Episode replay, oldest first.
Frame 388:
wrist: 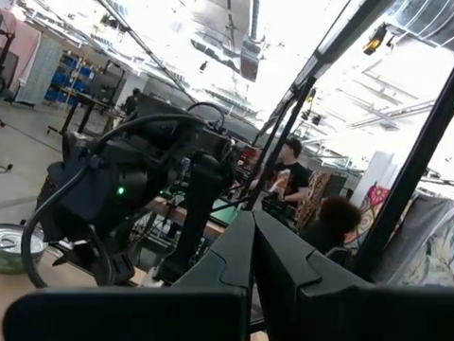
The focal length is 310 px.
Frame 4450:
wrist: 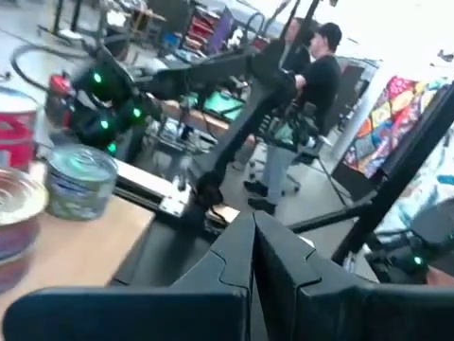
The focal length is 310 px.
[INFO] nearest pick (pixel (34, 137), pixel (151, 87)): pixel (34, 137)
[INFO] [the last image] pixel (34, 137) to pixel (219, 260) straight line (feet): 1
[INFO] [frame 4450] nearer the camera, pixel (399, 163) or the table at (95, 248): table at (95, 248)
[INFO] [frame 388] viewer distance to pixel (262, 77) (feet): 17
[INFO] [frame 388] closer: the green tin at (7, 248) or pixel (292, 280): pixel (292, 280)
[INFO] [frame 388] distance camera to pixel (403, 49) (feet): 11
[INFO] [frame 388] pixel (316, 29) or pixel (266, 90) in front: pixel (316, 29)
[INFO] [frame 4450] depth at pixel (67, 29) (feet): 17
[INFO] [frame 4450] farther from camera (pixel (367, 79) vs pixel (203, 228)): pixel (367, 79)
